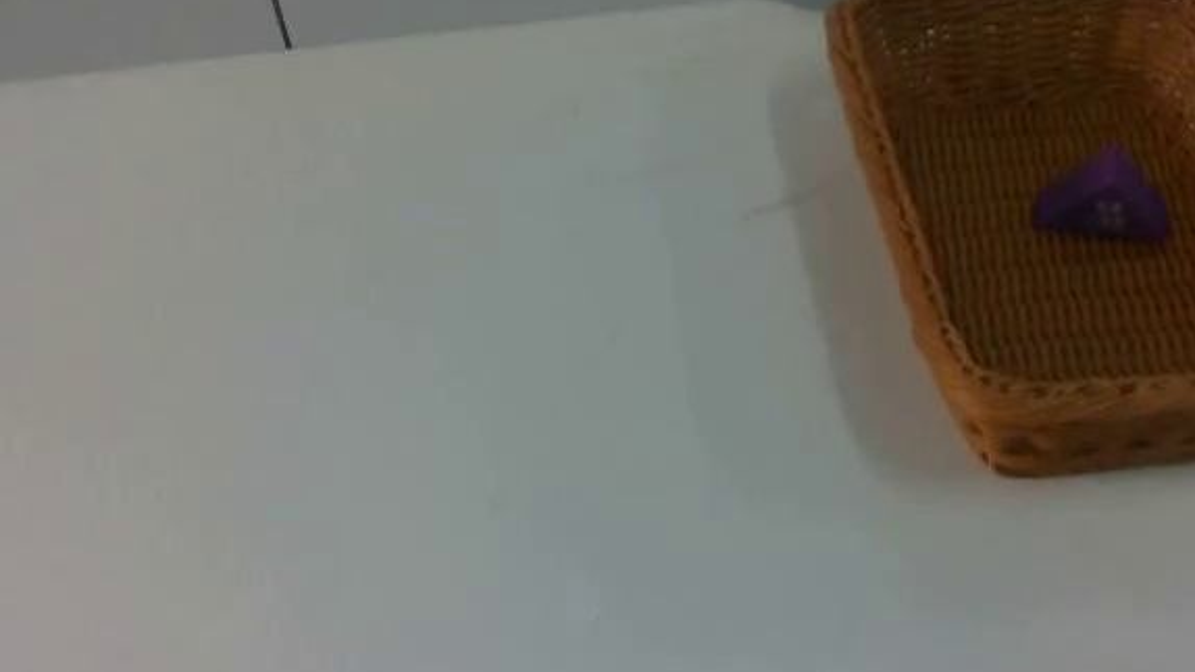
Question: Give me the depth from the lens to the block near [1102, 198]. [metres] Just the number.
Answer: 0.59

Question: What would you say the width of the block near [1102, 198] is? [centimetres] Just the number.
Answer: 5

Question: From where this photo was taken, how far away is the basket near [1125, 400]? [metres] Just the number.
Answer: 0.46

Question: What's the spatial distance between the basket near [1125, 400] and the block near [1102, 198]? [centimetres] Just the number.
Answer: 16

